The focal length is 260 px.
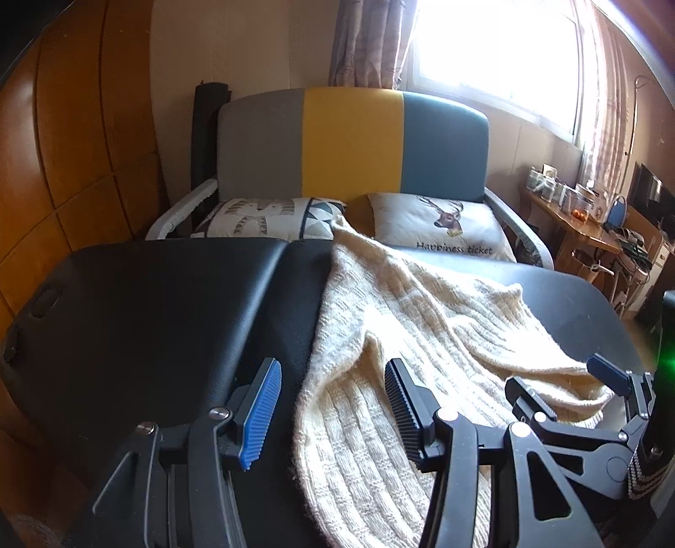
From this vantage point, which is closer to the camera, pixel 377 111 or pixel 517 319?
pixel 517 319

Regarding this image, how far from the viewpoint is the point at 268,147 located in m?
0.904

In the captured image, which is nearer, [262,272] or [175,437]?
[175,437]

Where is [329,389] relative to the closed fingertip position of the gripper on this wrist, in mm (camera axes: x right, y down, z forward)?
(-3, 70, 135)

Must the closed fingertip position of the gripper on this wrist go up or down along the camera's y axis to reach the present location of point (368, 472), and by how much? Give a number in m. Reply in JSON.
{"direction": "down", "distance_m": 0.133}

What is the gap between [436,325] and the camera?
1.104 feet

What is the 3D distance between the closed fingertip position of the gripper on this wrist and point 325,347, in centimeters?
17.5

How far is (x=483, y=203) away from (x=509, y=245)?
258 mm

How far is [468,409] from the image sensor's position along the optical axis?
242 millimetres

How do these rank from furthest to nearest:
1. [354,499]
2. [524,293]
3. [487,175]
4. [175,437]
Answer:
[487,175] > [524,293] > [354,499] > [175,437]

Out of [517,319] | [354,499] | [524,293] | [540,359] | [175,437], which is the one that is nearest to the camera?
[175,437]

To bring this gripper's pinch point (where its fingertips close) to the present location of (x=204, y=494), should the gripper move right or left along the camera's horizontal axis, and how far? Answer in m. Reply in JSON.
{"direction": "left", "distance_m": 0.032}

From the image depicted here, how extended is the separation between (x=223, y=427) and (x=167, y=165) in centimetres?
162.8

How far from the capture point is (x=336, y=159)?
0.912m

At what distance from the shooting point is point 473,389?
0.866 feet

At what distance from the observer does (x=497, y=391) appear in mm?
256

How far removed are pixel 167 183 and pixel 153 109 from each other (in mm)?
484

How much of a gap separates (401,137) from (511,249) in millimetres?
592

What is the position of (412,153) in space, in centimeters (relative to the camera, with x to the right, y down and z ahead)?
(31.4, -54.0, 87.2)

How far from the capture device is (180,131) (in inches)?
40.79

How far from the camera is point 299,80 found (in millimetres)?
909

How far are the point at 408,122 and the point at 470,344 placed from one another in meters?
0.885

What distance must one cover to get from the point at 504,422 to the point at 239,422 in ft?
0.956

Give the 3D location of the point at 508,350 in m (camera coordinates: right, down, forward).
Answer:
(0.254, 0.084, 0.306)

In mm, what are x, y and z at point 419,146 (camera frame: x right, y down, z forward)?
(339, -567, 856)

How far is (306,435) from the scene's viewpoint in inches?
8.60
